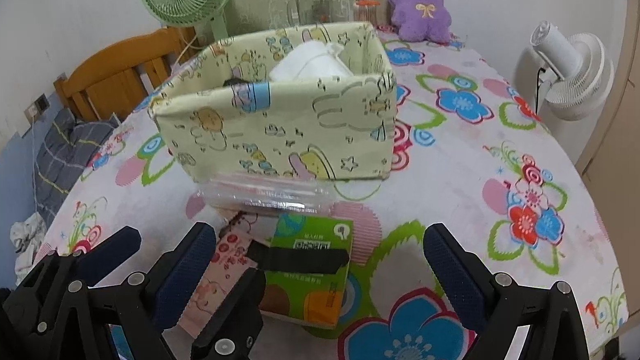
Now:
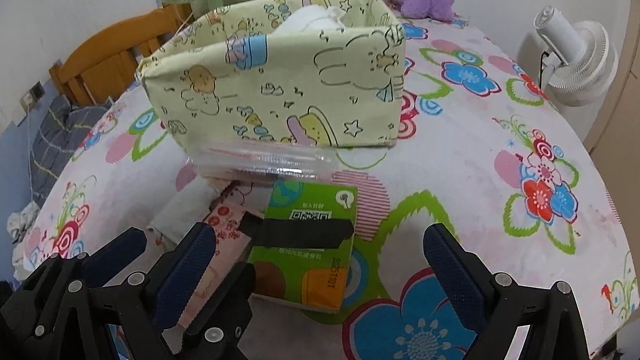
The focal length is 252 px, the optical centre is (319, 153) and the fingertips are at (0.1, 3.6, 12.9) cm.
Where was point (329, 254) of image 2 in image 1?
[328, 278]
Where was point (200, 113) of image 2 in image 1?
[208, 148]
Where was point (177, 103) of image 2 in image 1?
[187, 138]
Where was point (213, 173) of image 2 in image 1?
[222, 204]
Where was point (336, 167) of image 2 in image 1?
[334, 198]
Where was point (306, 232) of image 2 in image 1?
[308, 260]
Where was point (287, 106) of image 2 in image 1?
[288, 144]
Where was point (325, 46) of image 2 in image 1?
[322, 94]
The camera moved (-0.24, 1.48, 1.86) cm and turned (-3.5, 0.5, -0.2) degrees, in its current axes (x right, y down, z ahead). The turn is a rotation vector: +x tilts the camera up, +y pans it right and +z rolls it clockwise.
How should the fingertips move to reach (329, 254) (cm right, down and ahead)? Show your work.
Same point in image 1: (328, 278)
Lens distortion: small
Without the rotation = (328, 278) rotated by (3.5, -0.5, 0.2) degrees = (325, 259)
Shift in y = 259 - 254 = 5 px, too small to triangulate
Depth by eye ≈ 12.0 cm
Right of the camera ≈ 0.5 cm
Down from the camera ≈ 5.1 cm
From the fingertips = (right, down, depth) - fingertips = (0.5, 5.1, 12.0) - (0.1, 3.6, 12.9) = (0.4, 1.5, -0.9) cm
Between the fingers? maybe
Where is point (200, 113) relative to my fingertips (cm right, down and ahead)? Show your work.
Same point in image 1: (208, 148)
Lens distortion: too large to triangulate
Depth by eye ≈ 17.9 cm
Right of the camera ≈ -9.3 cm
Down from the camera ≈ -3.1 cm
From the fingertips = (right, down, depth) - fingertips = (-9.3, -3.1, 17.9) - (0.1, 3.6, 12.9) = (-9.4, -6.7, 5.0) cm
Between the fingers? no
